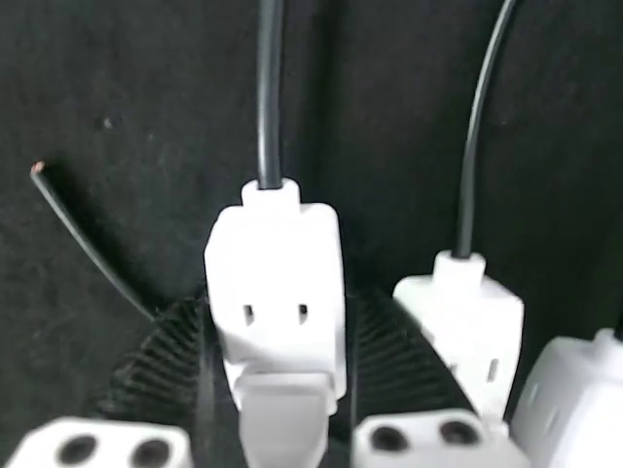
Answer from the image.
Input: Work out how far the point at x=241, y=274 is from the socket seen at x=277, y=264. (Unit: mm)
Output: 8 mm.
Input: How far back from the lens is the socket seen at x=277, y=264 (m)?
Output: 0.092 m.
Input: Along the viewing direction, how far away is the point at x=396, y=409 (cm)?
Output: 8.2 cm.
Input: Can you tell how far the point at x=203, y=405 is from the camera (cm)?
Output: 8.7 cm.
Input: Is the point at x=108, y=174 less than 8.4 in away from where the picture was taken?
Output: Yep.
